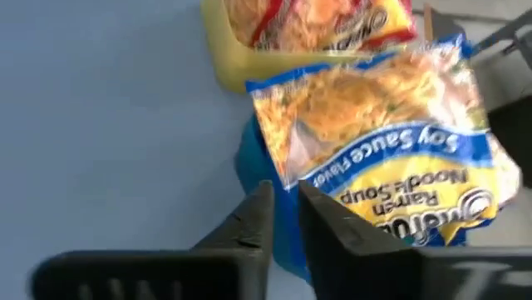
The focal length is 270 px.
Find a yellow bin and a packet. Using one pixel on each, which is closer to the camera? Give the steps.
Yellow bin: at (243, 63), depth: about 20.6 cm
Packet: at (376, 128), depth: about 14.8 cm
Compare the depths: 14.8 < 20.6
Closer: packet
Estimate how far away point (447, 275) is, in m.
0.037
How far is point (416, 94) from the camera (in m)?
0.145
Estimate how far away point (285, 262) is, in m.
0.198
